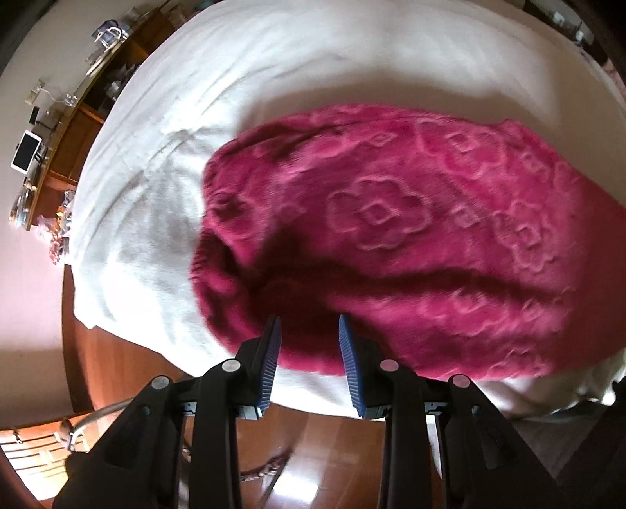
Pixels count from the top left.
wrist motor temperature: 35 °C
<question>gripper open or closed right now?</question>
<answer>It's open, with a clear gap between the two fingers.</answer>
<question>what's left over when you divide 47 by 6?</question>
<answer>The remainder is 5.</answer>
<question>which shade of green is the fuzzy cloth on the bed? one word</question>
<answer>Pink</answer>
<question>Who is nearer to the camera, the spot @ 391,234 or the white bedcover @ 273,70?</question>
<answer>the spot @ 391,234</answer>
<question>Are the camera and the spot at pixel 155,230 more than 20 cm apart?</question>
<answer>yes</answer>
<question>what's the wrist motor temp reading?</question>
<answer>35 °C</answer>
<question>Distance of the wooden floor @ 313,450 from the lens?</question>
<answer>~75.6 cm</answer>
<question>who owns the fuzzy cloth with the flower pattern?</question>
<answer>Can't tell who owns it from a photo.</answer>
